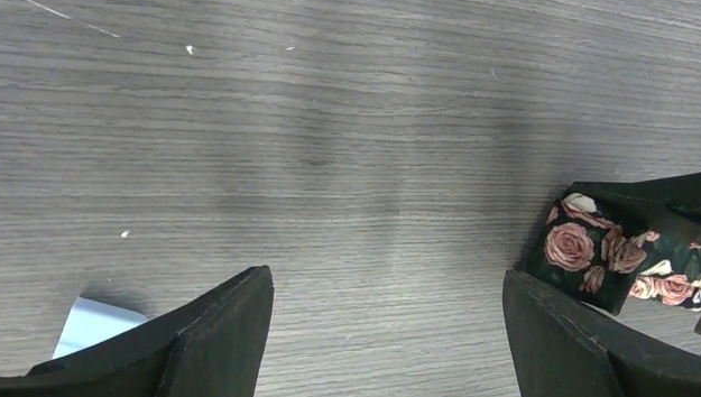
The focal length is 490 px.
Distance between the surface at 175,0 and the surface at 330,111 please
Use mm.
68 mm
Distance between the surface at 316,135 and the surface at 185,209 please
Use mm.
59 mm
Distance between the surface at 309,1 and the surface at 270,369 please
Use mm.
156 mm
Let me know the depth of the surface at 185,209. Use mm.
194 mm
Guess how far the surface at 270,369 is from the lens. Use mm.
218 mm
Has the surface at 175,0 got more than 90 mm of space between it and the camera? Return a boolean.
true
